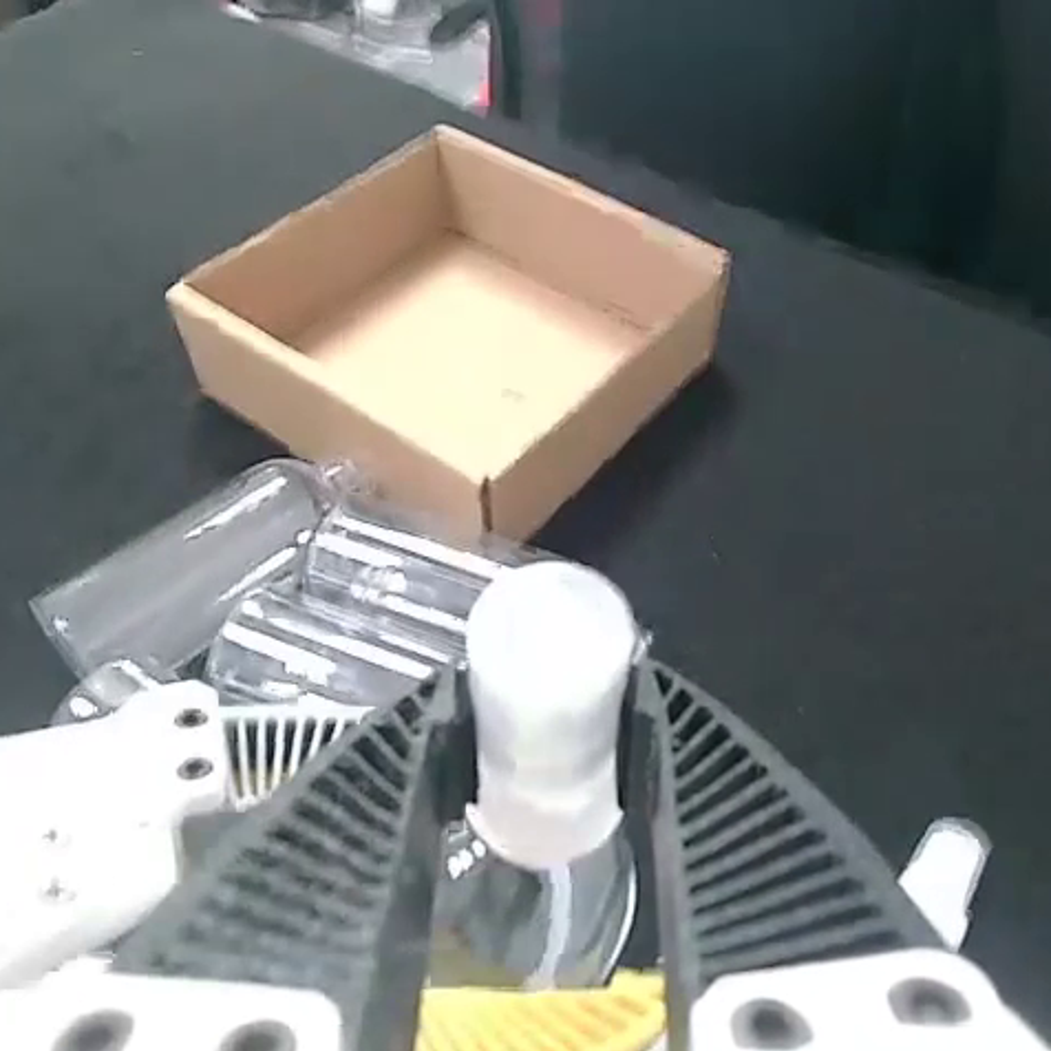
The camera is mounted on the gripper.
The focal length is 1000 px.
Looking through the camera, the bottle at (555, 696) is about five inches away.
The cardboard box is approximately seven inches in width.
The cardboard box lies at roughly seventeen inches from the camera.
